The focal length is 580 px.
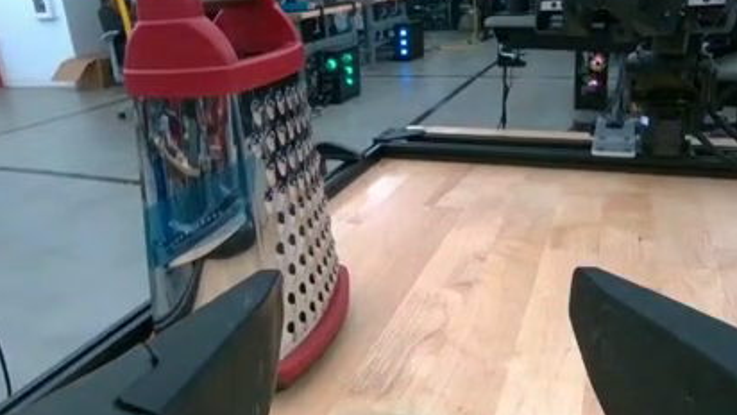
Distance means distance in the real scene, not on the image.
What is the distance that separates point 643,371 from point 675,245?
497 mm

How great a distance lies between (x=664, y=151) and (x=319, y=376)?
0.523 metres

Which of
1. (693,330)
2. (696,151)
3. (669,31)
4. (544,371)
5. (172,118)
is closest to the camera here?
(693,330)

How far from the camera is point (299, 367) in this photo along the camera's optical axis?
0.366m

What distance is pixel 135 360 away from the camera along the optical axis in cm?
7.1

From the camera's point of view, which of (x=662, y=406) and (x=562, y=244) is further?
(x=562, y=244)

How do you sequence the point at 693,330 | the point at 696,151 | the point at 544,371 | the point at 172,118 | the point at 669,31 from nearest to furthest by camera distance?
the point at 693,330, the point at 172,118, the point at 544,371, the point at 669,31, the point at 696,151

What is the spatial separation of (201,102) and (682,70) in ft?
1.824

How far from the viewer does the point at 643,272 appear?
1.574ft

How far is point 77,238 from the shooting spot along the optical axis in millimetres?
2692

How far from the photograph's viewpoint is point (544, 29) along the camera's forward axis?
0.591m

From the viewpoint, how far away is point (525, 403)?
34.9 cm

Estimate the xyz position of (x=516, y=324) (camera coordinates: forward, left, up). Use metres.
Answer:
(0.424, -0.108, -0.085)

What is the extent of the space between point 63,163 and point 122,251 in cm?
174.2

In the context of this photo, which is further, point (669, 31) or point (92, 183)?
point (92, 183)

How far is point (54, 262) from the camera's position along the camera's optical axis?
248.2cm

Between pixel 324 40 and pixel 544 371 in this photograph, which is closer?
pixel 544 371

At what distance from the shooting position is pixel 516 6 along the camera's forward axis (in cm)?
123.8

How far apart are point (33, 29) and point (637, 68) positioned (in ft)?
21.397

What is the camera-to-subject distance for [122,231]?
2744mm

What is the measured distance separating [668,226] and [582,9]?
0.730 ft

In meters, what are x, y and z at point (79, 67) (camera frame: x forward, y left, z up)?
(5.840, 2.943, 1.434)

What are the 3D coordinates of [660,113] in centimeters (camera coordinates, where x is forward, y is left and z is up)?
(68.3, -34.9, 11.2)
